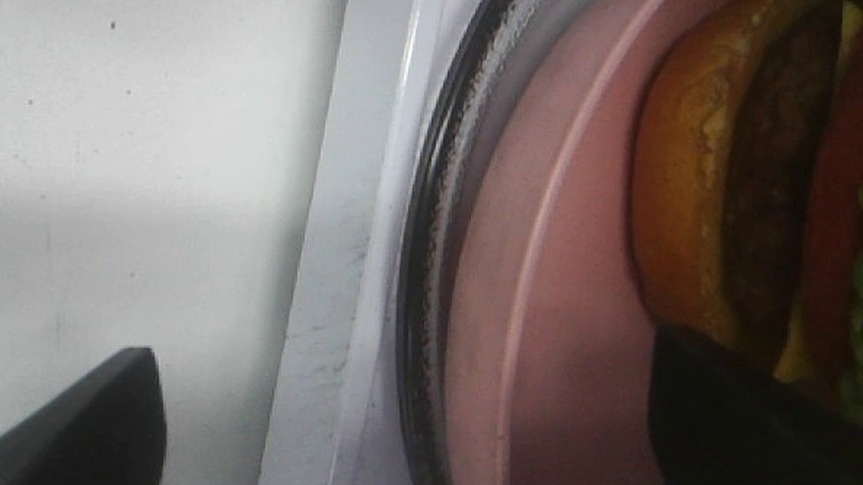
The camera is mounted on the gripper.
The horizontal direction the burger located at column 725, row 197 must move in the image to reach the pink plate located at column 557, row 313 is left.
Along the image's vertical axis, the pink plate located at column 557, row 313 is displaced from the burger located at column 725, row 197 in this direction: down.
